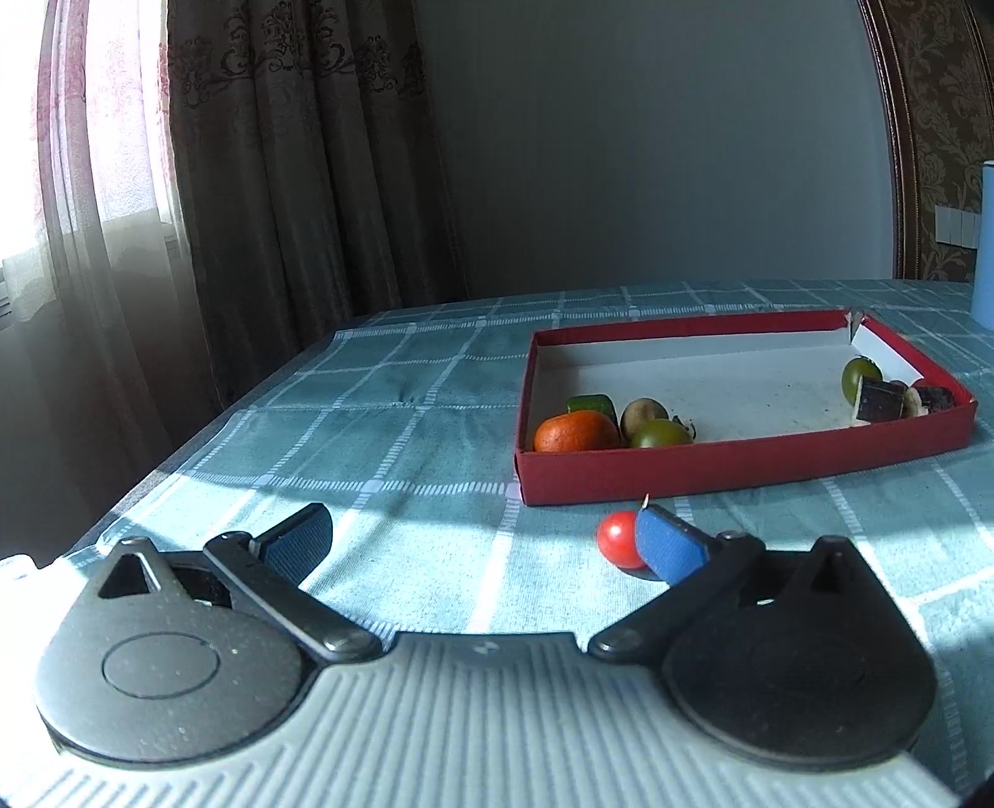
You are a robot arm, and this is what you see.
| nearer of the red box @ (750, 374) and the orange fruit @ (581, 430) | orange fruit |
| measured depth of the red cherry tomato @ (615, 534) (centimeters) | 19 |
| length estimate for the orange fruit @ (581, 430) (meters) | 0.04 |
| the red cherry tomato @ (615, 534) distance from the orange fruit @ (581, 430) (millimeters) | 61 |
